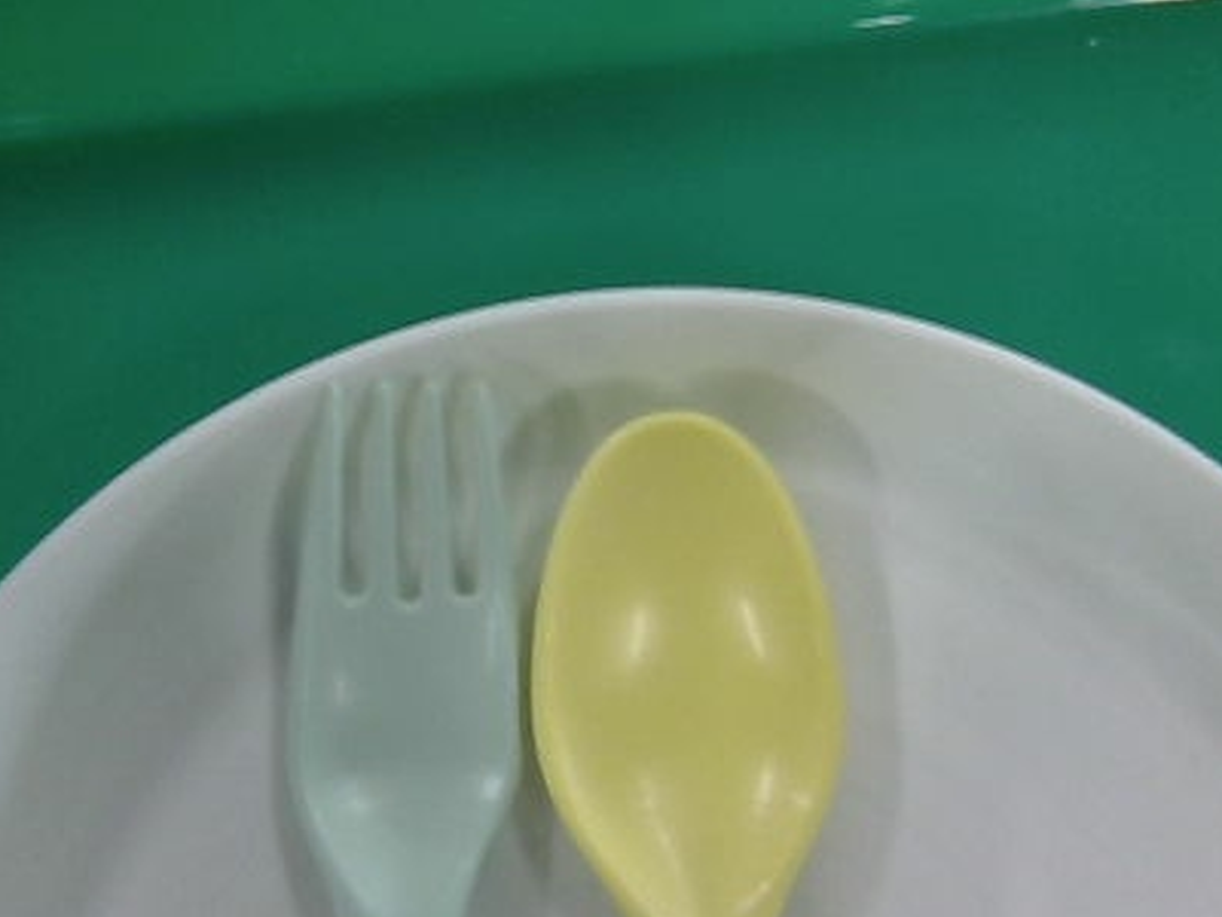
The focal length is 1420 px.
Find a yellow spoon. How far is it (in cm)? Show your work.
Pixel: (685, 655)
Endpoints: (548, 790), (832, 790)
Size in pixels = 832 - 548 = 284 px
Actual size ~ 3.0 cm
Depth = focal length * actual size / size in pixels = 1420 * 3.0 / 284 = 15.0 cm
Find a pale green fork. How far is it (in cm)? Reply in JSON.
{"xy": [398, 683], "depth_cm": 15.2}
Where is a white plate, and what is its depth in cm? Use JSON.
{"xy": [1116, 866], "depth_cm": 15.5}
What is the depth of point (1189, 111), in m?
0.170
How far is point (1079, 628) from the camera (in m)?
0.157
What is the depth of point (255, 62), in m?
0.161
